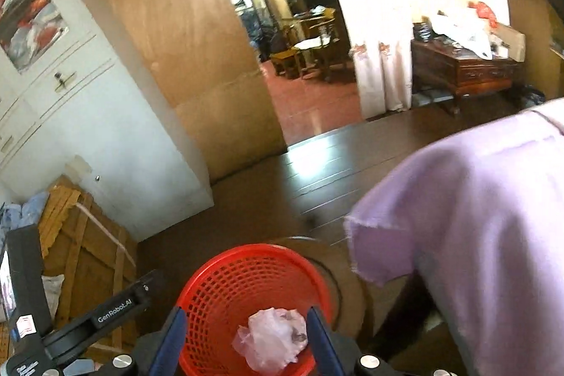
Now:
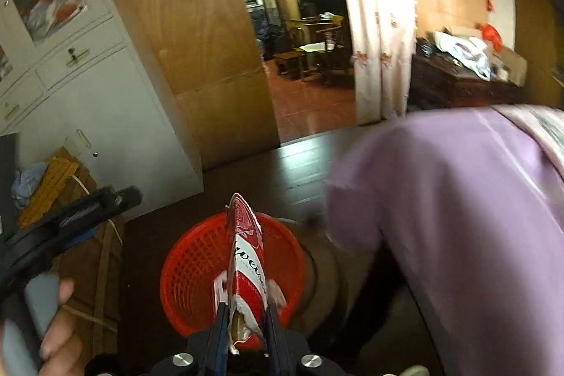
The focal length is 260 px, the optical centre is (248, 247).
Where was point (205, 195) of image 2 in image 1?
[215, 208]
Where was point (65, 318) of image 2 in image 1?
moved
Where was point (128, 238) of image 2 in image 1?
[141, 260]
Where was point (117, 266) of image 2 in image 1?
hidden
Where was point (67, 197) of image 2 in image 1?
[71, 226]
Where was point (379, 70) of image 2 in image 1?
[379, 61]
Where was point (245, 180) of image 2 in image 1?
[255, 189]
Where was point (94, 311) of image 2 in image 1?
[112, 341]
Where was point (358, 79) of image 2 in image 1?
[359, 72]
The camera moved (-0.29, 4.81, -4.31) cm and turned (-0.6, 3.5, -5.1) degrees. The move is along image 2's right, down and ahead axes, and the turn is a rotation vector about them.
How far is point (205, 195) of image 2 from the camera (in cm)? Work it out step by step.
In image 1: (215, 208)
Lens distortion: small
Without the rotation = (215, 208) rotated by (0.6, -3.5, 5.1) degrees = (202, 201)
Disparity in y = 201 - 195 = 6 px, too small to triangulate
Depth ≈ 139.4 cm
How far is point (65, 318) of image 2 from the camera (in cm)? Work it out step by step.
In image 1: it moved, so can't triangulate
Depth ≈ 14.8 cm
